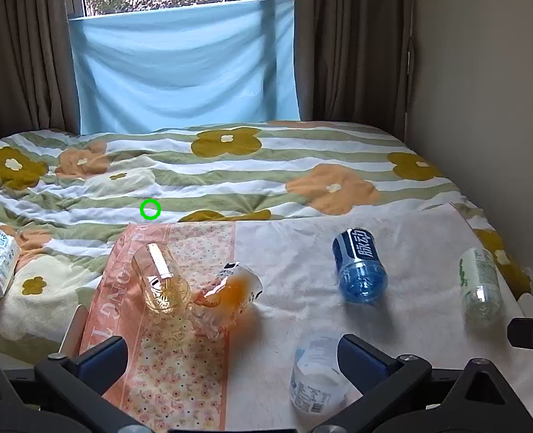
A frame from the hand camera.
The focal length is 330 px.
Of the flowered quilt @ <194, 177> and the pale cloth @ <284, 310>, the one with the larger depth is the flowered quilt.
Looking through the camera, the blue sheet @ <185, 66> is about 149 cm away.
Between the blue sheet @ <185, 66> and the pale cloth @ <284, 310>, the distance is 145 cm.
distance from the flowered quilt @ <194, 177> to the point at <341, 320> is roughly 77 cm
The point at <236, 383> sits 32 cm from the camera.
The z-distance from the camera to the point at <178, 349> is 36 cm.
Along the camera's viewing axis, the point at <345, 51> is 140 cm out.
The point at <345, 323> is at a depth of 39 cm.
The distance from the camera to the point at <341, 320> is 40 cm.
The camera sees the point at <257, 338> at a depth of 37 cm.
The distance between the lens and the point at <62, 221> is 89 cm.
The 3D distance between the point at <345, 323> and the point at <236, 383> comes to 16 cm.
